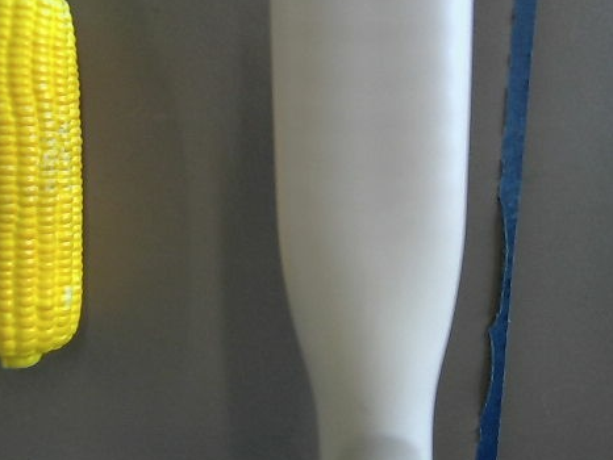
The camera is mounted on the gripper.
How far is the spot at (259, 329) from me, looking through this camera? In centimeters, please.
Answer:
29.9 cm
How far is the spot at (564, 256) from me, looking through this camera? In centimeters, please.
Answer:
28.7 cm
How far is the spot at (251, 450) from me, looking through this camera? In centimeters, please.
Answer:
31.3 cm
How far is the spot at (605, 36) from me, looking through this camera? In centimeters, please.
Answer:
26.6 cm
